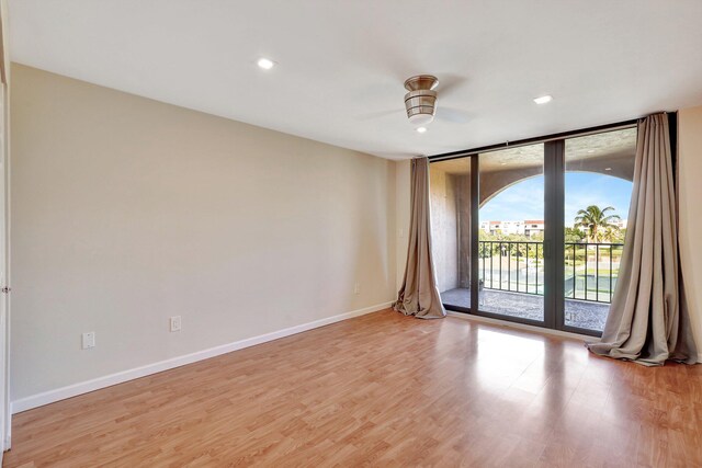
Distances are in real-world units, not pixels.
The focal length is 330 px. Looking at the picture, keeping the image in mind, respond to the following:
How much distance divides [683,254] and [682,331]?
69 cm

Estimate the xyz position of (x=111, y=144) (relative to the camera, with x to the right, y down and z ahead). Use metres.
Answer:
(-1.87, -0.70, 2.60)

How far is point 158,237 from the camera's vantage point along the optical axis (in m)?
2.84

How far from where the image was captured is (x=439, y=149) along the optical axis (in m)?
4.50

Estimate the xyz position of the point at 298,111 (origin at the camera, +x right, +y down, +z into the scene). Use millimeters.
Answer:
(-479, -1129, 3057)

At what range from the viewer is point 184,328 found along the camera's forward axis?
3.00m

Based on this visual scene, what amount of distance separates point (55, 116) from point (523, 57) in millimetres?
3214

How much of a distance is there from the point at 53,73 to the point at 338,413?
3.07m

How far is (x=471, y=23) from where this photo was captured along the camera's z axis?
1.77 m

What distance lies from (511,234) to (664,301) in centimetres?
175

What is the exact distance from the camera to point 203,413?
221 centimetres

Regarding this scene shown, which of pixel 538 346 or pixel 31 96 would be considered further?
pixel 538 346

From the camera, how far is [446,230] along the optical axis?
5031mm

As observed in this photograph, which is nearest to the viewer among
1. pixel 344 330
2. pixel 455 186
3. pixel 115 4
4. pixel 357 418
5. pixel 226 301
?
pixel 115 4

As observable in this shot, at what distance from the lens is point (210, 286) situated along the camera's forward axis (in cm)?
316

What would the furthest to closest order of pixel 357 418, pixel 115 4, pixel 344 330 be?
pixel 344 330
pixel 357 418
pixel 115 4

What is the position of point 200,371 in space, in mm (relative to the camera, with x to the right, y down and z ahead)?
(-1304, 1185, 2875)

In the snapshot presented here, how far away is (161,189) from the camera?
9.39ft

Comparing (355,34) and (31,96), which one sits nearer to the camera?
(355,34)

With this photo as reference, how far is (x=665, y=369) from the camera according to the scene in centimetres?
283

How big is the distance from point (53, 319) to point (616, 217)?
17.2 feet

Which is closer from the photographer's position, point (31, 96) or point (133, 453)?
point (133, 453)

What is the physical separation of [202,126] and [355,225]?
90.4 inches
